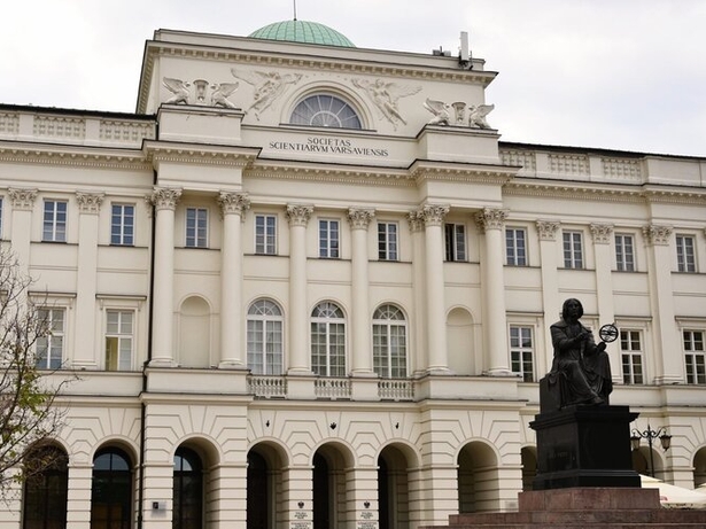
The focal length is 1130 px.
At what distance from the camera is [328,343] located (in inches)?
1535

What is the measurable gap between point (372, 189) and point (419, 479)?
1020 cm

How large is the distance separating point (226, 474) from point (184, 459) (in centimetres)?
346

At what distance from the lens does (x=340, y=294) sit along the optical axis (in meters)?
39.3

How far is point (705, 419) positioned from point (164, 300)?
2009 centimetres

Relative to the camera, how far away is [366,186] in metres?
40.0

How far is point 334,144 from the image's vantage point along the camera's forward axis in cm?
4004

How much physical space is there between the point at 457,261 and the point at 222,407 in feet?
34.4

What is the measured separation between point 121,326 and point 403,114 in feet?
42.1

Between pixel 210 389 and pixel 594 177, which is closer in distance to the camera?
pixel 210 389

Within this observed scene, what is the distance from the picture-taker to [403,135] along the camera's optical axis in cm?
4086

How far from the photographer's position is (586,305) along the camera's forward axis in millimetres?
41806

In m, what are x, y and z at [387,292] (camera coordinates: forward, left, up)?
(39.81, -1.21, -0.97)

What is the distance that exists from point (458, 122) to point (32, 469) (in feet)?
66.7

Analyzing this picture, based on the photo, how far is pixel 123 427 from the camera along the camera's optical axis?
35.8 metres

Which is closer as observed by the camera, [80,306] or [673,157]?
[80,306]

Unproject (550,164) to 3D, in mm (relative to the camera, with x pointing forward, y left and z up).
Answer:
(42538, -7386, 3742)

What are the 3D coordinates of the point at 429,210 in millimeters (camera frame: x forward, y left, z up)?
(39430, -2677, 1882)

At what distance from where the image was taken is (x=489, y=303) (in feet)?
130

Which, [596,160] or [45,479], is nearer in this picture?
[45,479]

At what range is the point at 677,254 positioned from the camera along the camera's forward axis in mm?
43563
